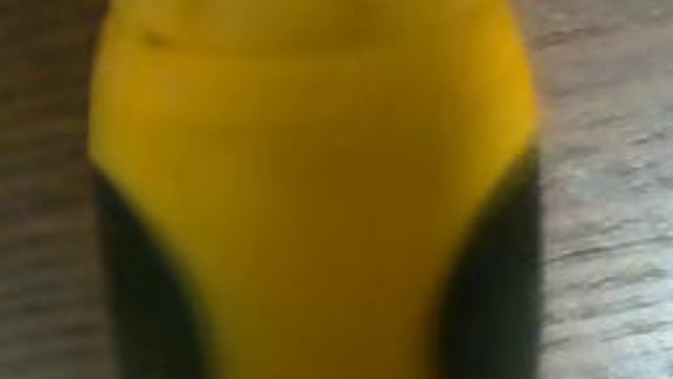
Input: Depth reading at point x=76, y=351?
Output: About 3.2 in
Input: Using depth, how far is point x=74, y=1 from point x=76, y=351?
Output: About 1.3 in
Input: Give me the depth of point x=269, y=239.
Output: About 2.4 in
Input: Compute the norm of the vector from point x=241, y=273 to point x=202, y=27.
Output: About 0.7 in
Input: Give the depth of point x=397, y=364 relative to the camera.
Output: About 2.5 in
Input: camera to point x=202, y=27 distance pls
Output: About 2.4 in
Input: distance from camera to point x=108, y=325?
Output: About 2.9 in
